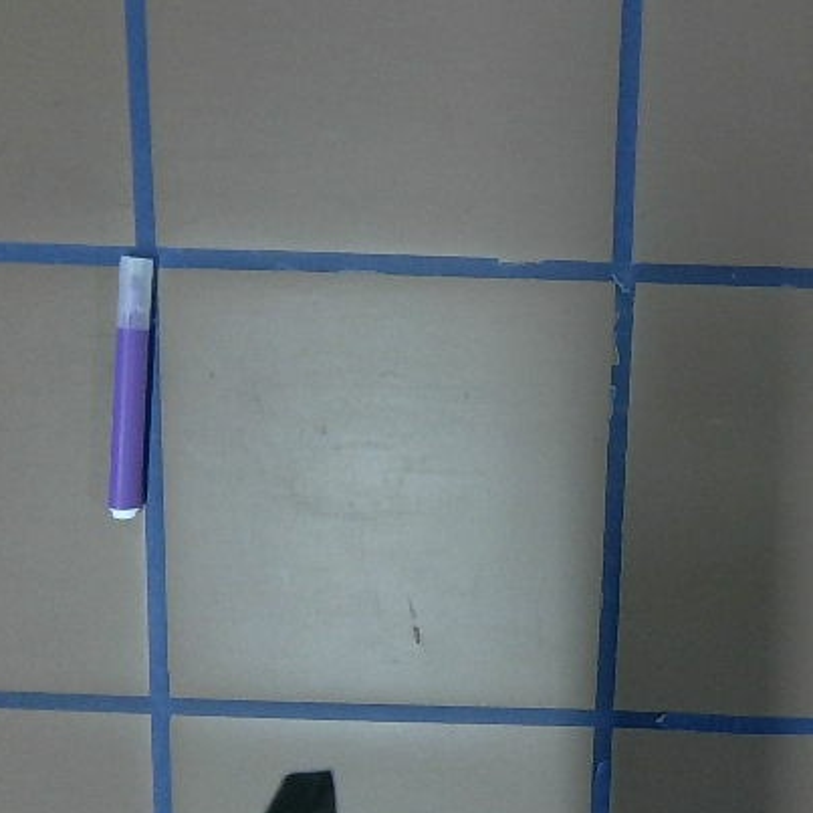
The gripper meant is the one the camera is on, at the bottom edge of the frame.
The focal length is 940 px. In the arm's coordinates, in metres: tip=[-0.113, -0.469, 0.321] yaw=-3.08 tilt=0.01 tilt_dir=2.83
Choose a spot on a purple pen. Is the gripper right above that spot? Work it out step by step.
Purple pen: at (138, 271)
Going straight down, the gripper lands at: (567, 487)
Gap right in the picture ≈ -0.213 m
Gap up in the picture ≈ 0.114 m
Picture right, in the arm's axes = (cos(yaw), sin(yaw)) = (cos(-3.08), sin(-3.08)) = (-0.998, -0.062)
Picture up, in the arm's axes = (-sin(yaw), cos(yaw)) = (0.062, -0.998)
Move = gap right × picture right + gap up × picture up = -0.213 × (-0.998, -0.062) + 0.114 × (0.062, -0.998) = (0.220, -0.101) m
New position = tip + move = (-0.113, -0.469) + (0.220, -0.101) = (0.107, -0.570) m
Length of the move = √(0.220² + (-0.101)²) = 0.242 m
Lined up (within 0.02 m)? 0.242 ≥ 0.02, so no
